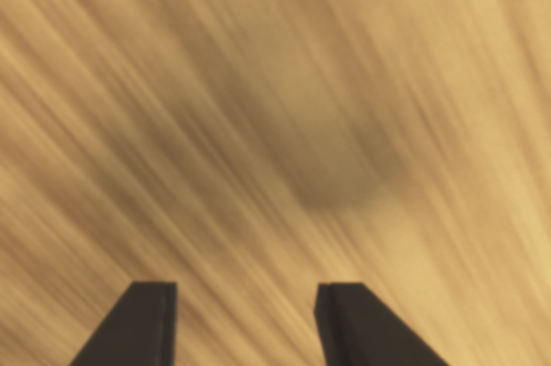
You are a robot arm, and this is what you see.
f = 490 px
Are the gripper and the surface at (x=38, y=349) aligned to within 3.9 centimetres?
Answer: nope
